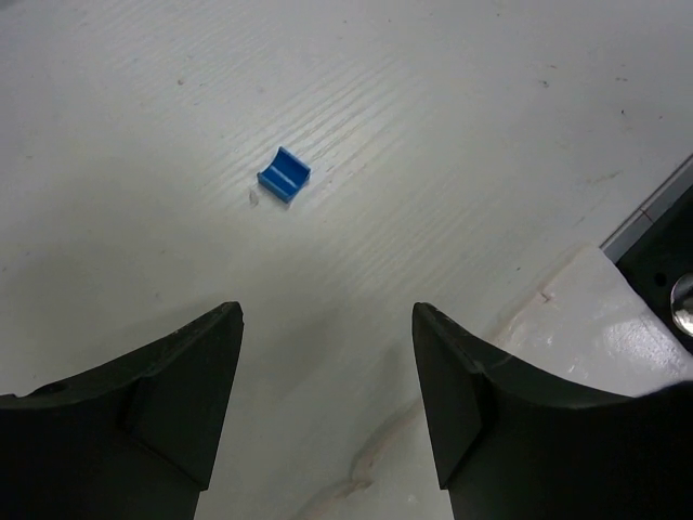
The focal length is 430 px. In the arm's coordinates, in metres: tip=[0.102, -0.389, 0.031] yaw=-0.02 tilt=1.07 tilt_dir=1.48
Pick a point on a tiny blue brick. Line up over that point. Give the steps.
Tiny blue brick: at (287, 173)
Spot straight below the gripper: (327, 316)
Error right in the picture ~ -0.017 m
Error up in the picture ~ 0.059 m
Picture right, in the arm's axes = (cos(yaw), sin(yaw)) = (cos(-0.02), sin(-0.02)) = (1.000, -0.020)
Picture up, in the arm's axes = (-sin(yaw), cos(yaw)) = (0.020, 1.000)
Move = error right * picture right + error up * picture up = -0.017 * (1.000, -0.020) + 0.059 * (0.020, 1.000) = (-0.016, 0.059) m
New position = tip + move = (0.102, -0.389) + (-0.016, 0.059) = (0.086, -0.330) m
Length of the move = sqrt((-0.016)**2 + 0.059**2) = 0.061 m
Lined up already (within 0.02 m)? 0.061 >= 0.02, so no
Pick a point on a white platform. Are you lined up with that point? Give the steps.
White platform: at (480, 138)
Spot straight below the gripper: (327, 316)
Error right in the picture ~ 0.070 m
Error up in the picture ~ 0.082 m
Picture right, in the arm's axes = (cos(yaw), sin(yaw)) = (cos(-0.02), sin(-0.02)) = (1.000, -0.020)
Picture up, in the arm's axes = (-sin(yaw), cos(yaw)) = (0.020, 1.000)
Move = error right * picture right + error up * picture up = 0.070 * (1.000, -0.020) + 0.082 * (0.020, 1.000) = (0.072, 0.081) m
New position = tip + move = (0.102, -0.389) + (0.072, 0.081) = (0.174, -0.308) m
Length of the move = sqrt(0.072**2 + 0.081**2) = 0.108 m
Lined up (within 0.02 m)? 0.108 >= 0.02, so no
